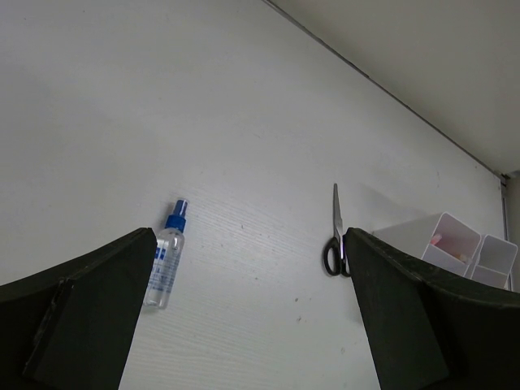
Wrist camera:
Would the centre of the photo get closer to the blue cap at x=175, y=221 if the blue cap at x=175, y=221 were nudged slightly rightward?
yes
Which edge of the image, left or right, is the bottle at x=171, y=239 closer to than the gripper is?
left
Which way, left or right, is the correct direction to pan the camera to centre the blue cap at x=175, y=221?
left
